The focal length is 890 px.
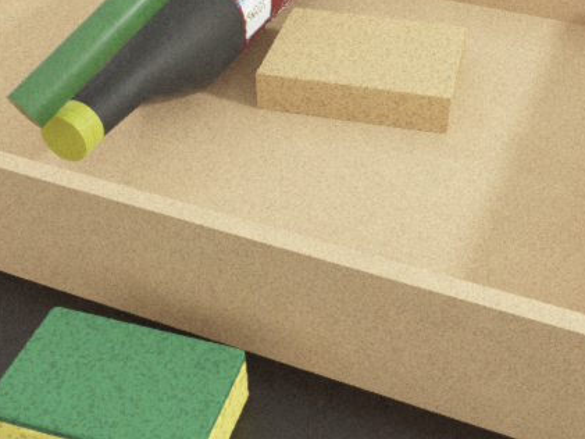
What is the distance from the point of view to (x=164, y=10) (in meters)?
0.547

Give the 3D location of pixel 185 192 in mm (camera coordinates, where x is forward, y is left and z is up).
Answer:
(522, 63, 16)

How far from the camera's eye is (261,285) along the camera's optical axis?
398mm

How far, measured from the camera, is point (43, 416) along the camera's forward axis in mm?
369

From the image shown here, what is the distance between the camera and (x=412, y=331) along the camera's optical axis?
14.82 inches

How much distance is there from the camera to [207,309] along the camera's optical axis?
42.5cm

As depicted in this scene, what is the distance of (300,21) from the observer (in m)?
0.620

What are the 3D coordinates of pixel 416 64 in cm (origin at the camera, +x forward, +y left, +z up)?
(57.3, -8.1, 10.1)

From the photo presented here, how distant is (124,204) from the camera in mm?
403

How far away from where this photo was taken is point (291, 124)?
0.573 meters
